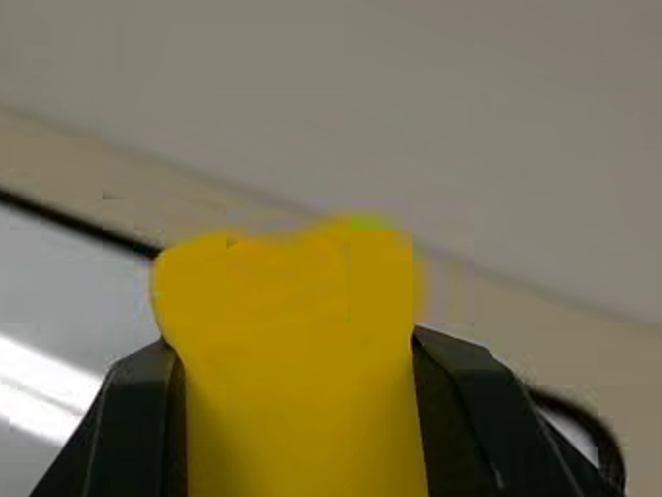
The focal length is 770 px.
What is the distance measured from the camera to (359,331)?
9.4cm

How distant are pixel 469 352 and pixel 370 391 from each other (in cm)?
1.2

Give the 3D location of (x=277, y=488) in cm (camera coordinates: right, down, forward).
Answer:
(-0.6, 2.7, 8.7)

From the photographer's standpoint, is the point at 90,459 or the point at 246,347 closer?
the point at 90,459

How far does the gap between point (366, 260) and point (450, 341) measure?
0.01 m

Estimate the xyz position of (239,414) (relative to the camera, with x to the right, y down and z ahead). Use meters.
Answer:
(-0.011, 0.020, 0.089)

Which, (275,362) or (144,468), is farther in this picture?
(275,362)

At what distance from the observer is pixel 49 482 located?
67mm

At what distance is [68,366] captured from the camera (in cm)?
16.0

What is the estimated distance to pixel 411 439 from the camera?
0.295 feet

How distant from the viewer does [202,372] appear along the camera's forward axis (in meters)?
0.09

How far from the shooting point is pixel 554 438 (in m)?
0.08

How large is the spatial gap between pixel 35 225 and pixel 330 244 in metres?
0.10

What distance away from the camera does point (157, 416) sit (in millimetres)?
74

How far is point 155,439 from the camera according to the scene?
0.232 ft

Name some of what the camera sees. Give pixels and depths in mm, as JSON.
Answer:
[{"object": "eraser", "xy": [304, 468], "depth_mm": 88}]

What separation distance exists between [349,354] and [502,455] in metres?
0.03
